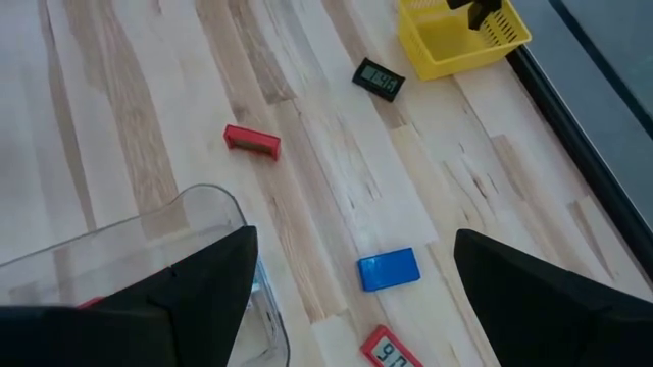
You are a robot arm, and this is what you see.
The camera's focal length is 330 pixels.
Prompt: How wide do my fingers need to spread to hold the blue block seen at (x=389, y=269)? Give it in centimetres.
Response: It measures about 3.4 cm.

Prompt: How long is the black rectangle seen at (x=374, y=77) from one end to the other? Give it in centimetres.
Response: That's around 6.1 cm.

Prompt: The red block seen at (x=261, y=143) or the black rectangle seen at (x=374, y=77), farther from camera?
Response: The black rectangle is farther.

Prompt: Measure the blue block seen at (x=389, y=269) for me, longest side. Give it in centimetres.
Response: I'd say 6.3 cm.

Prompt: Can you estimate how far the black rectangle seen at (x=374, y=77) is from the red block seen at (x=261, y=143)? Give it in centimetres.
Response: The distance is about 18.1 cm.

